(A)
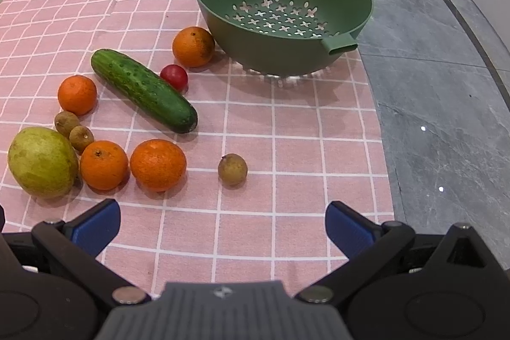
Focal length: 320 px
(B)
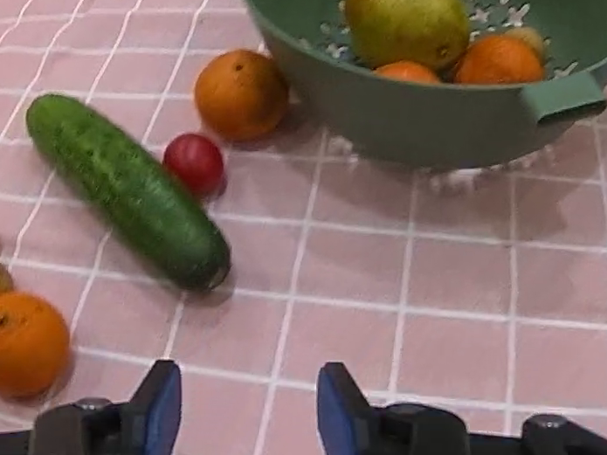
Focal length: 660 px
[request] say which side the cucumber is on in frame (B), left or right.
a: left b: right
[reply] a
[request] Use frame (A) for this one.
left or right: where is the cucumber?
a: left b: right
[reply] a
